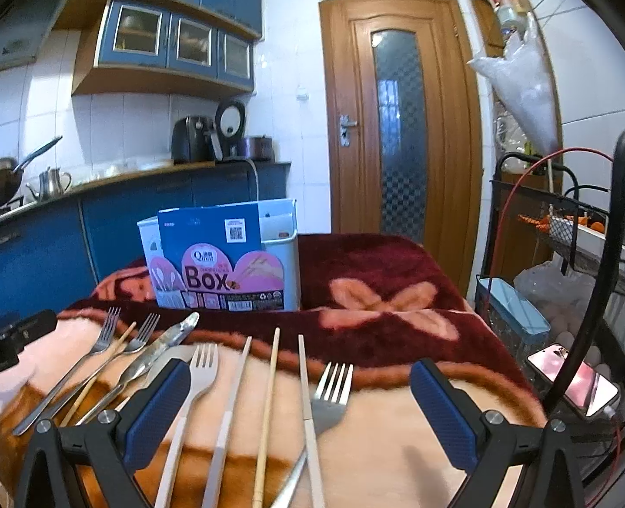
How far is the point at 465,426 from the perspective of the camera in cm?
5.8

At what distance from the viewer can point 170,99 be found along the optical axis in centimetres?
122.8

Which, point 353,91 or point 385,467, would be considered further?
point 353,91

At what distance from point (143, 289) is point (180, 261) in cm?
15.3

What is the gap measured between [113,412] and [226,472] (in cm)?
8.7

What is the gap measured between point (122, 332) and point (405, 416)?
28.9 cm

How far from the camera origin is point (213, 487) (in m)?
0.09

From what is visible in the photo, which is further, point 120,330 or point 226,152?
point 226,152

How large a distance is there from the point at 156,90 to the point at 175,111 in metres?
0.21

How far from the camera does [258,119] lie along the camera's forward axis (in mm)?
1573

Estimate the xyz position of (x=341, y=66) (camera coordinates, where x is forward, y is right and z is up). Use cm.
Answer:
(125.6, 17.9, 108.9)

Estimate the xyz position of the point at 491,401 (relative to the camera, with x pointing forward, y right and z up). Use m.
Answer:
(0.138, 0.132, -0.100)

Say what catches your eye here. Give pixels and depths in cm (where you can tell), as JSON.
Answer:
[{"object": "wire rack", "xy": [580, 225]}, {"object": "white-handled fork", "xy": [193, 386]}, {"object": "steel fork", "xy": [329, 395], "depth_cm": 16.3}, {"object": "wooden chopstick", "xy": [268, 399], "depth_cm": 15.9}, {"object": "holder", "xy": [290, 260], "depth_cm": 27.5}, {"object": "phone", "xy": [576, 380]}]

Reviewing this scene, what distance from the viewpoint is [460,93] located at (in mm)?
1076

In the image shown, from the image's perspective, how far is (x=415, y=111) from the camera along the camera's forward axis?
47.87 inches

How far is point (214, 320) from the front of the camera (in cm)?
25.8

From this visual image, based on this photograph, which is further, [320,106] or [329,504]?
[320,106]

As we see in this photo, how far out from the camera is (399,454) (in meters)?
0.11
